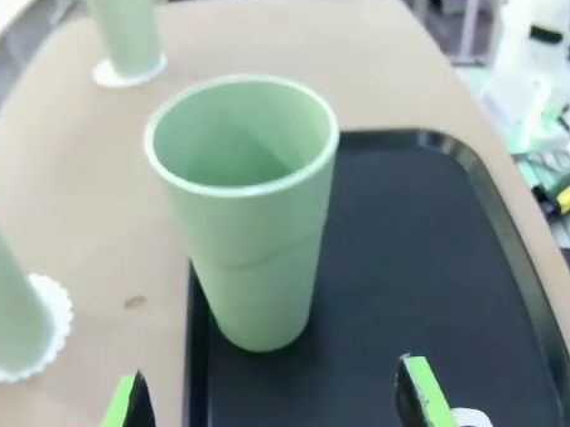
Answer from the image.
- For my depth test, please say which of the point at (x=256, y=45) and the coaster at (x=56, y=314) is the farther object.
- I'd go with the point at (x=256, y=45).
- For my depth test, please say which of the black tray at (x=450, y=292) and the point at (x=284, y=115) is the farther object.
- I'd go with the black tray at (x=450, y=292).
- For my depth test, please say which of the point at (x=270, y=397) and the point at (x=107, y=212) is the farther object.
- I'd go with the point at (x=107, y=212).
- For my depth test, please say which of the point at (x=145, y=198) and the point at (x=187, y=13) is the farther object.
- I'd go with the point at (x=187, y=13).
